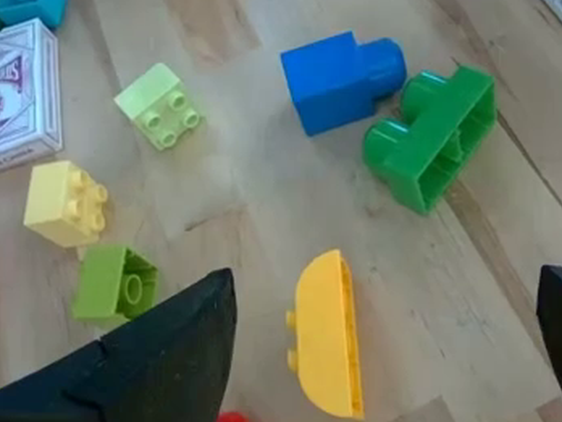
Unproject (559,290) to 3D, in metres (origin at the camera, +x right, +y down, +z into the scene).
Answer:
(0.051, 0.015, 0.091)

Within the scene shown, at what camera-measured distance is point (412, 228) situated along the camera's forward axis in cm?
24.0

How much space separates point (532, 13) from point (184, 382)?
0.277 m

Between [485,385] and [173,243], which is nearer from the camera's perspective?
[485,385]

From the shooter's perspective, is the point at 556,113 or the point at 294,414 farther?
the point at 556,113

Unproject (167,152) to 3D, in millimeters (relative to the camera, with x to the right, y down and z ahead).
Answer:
(-61, -32, 298)

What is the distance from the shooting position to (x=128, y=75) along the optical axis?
0.331m

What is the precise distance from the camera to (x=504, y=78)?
260mm

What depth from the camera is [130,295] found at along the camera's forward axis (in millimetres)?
244

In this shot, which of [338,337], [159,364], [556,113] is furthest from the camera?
[556,113]

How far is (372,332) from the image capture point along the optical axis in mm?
226

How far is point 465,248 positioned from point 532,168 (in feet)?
0.168

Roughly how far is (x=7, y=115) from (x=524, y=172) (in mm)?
279

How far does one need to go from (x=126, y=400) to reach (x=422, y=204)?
0.186 metres

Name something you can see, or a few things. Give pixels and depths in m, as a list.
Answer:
- yellow brick (323, 332): 0.200 m

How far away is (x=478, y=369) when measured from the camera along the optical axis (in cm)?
20.7

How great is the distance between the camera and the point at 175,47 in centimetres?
33.1

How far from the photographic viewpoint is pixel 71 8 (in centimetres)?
37.2
